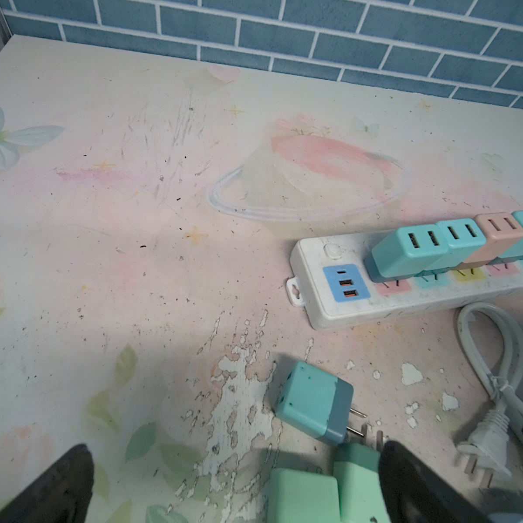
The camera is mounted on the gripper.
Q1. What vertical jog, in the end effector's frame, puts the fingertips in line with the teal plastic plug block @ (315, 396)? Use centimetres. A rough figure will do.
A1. 8 cm down.

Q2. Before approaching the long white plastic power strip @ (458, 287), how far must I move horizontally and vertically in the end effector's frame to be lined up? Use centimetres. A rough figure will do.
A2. 21 cm right, 4 cm down.

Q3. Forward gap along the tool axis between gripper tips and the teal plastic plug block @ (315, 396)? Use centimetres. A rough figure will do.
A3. 9 cm.

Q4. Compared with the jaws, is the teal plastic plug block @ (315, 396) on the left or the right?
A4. Right.

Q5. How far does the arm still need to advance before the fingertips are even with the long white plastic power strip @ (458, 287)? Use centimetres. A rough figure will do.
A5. 18 cm.

